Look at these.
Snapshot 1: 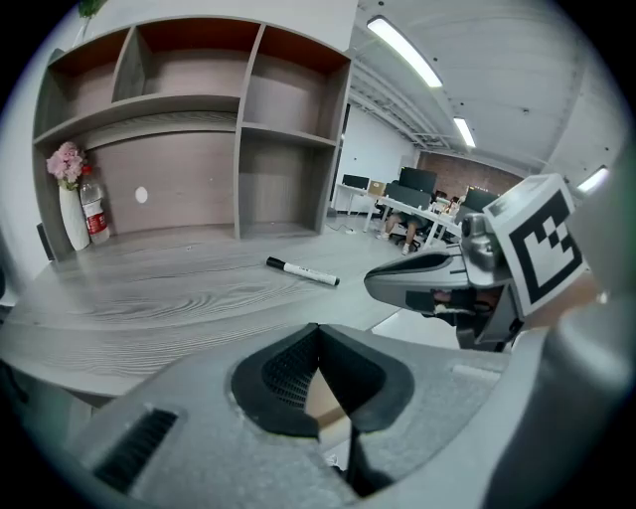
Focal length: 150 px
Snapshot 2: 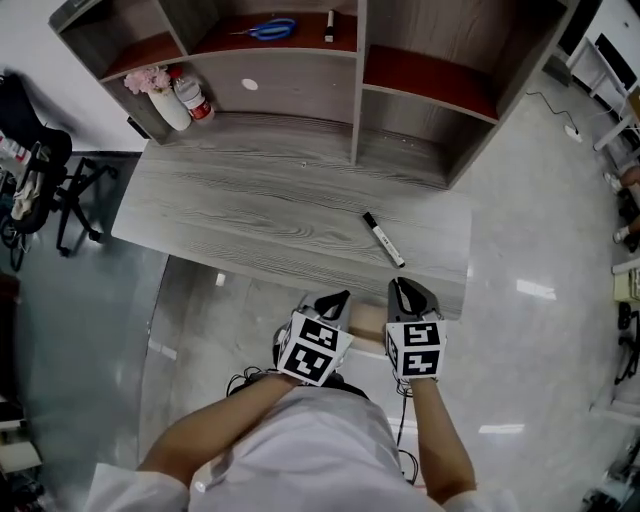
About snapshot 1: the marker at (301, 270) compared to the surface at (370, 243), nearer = the marker at (301, 270)
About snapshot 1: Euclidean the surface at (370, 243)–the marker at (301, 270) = 2228 millimeters
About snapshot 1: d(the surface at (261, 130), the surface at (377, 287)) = 384 millimeters
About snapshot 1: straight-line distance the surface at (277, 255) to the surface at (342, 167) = 3702 millimeters
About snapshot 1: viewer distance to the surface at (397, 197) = 2175 millimeters
